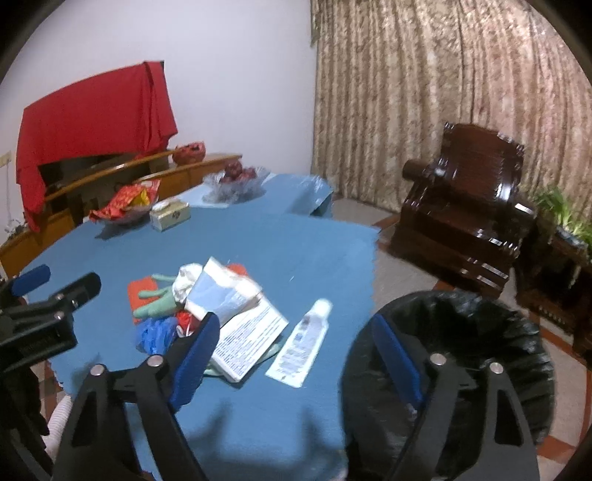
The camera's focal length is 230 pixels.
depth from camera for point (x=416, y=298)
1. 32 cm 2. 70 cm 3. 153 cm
1. 32 cm

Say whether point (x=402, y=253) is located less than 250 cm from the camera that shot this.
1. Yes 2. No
1. Yes

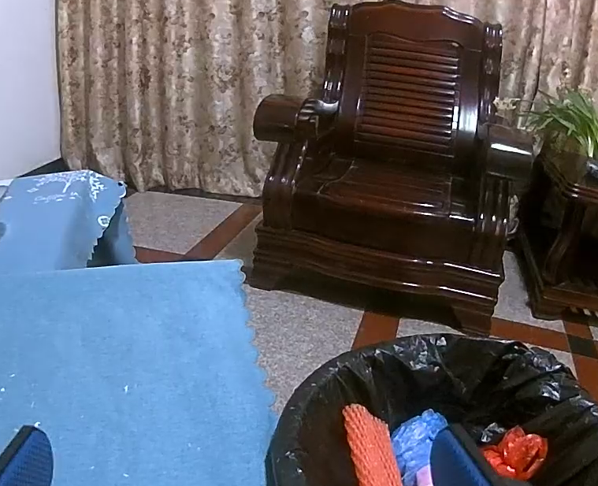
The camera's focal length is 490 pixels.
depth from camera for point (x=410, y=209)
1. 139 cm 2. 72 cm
1. 139 cm

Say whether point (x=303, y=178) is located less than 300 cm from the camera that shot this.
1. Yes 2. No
1. Yes

